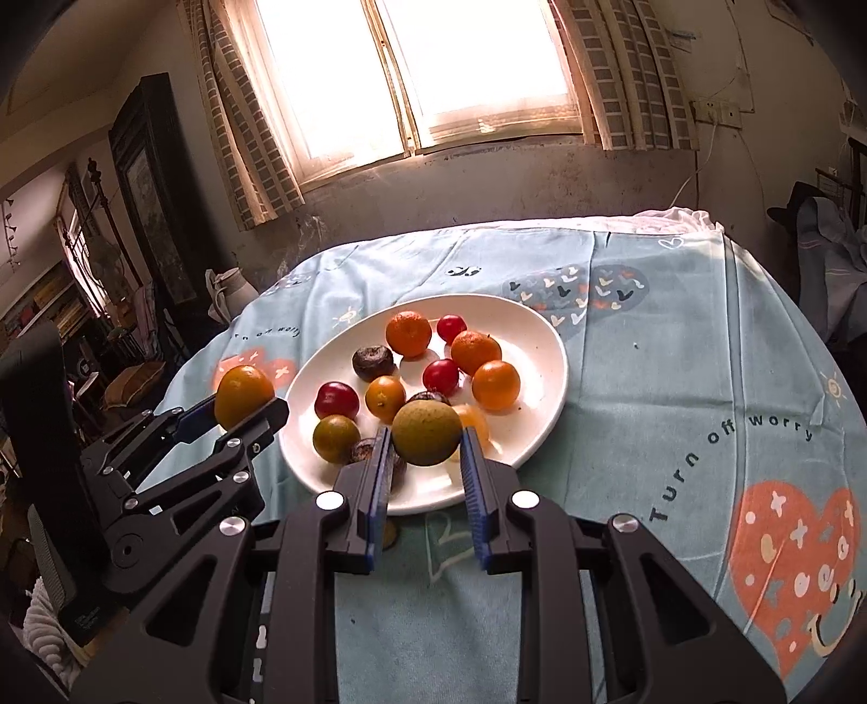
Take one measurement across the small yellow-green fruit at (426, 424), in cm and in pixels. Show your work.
Physical size ~ 2.6 cm
Opposite edges: (426, 400), (426, 467)
Size in pixels = 467 - 400 = 67 px
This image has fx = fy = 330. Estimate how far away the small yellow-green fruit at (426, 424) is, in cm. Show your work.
Distance from the camera = focal length * physical size / size in pixels = 330 * 2.6 / 67 = 12.8 cm
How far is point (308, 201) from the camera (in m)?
1.157
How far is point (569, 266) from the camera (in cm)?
35.8
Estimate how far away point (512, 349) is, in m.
0.307
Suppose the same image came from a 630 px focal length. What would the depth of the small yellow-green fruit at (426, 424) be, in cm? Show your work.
Distance from the camera = focal length * physical size / size in pixels = 630 * 2.6 / 67 = 24.4 cm
